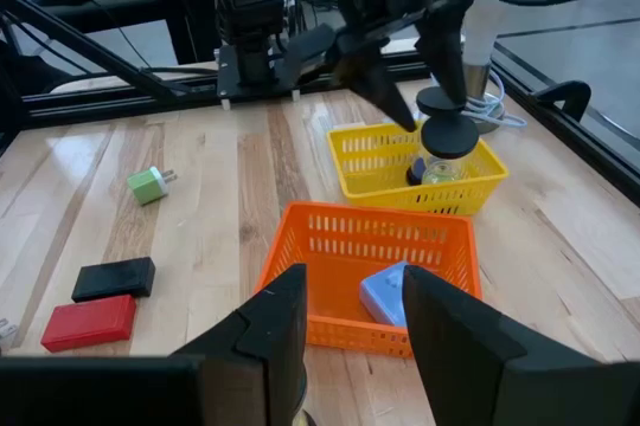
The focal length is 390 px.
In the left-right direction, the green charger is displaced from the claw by 7.8 in to the left.
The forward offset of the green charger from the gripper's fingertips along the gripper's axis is 12.1 in.
